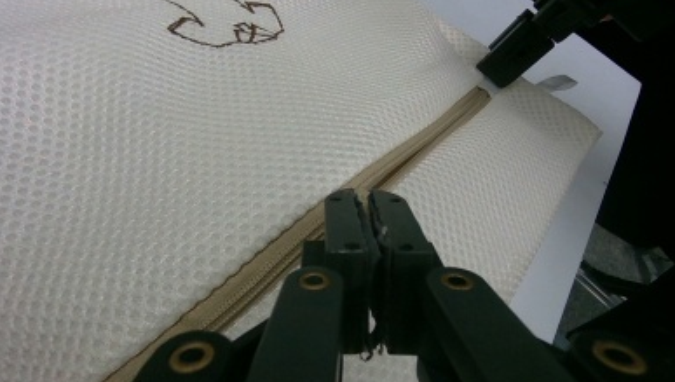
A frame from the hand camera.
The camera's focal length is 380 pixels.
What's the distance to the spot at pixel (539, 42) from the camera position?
It's 244 mm away.
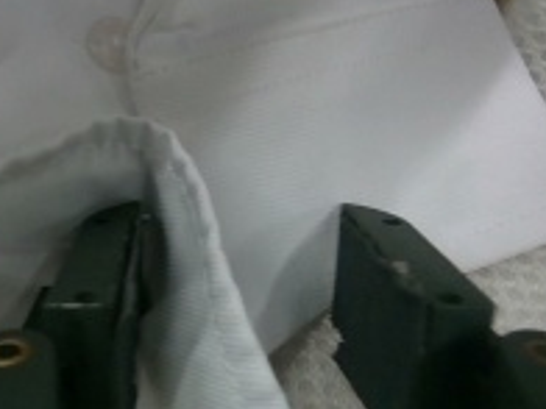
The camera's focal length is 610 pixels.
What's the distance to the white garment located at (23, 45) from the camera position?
It's 112 mm away.
